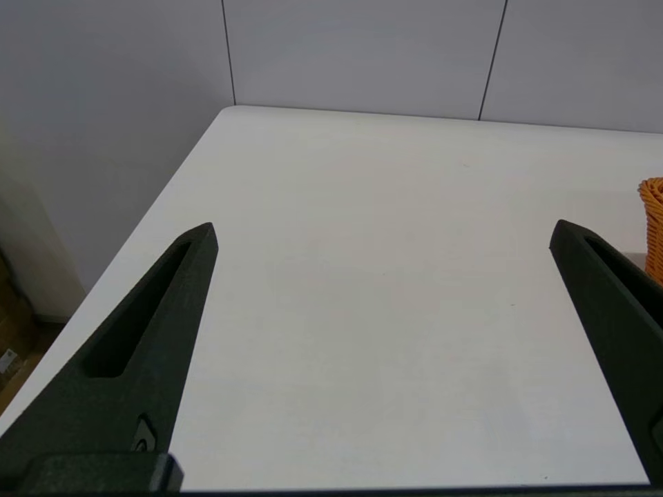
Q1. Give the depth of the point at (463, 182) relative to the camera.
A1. The point at (463, 182) sits 22.0 inches from the camera.

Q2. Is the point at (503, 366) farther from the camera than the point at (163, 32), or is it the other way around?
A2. Checking the point at (503, 366) against the point at (163, 32), the farther from the camera turns out to be the point at (163, 32).

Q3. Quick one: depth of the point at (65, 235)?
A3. Along the camera's viewing axis, the point at (65, 235) is 37.6 inches out.

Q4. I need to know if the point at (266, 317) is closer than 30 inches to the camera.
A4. yes

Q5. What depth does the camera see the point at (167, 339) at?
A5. The z-distance from the camera to the point at (167, 339) is 3.4 inches.

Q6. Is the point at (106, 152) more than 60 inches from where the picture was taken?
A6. no

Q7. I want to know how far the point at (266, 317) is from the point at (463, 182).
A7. The direct distance between the point at (266, 317) and the point at (463, 182) works out to 12.6 inches.

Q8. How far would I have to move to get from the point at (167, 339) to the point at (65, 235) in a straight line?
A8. The real-world distance between the point at (167, 339) and the point at (65, 235) is approximately 40.0 inches.

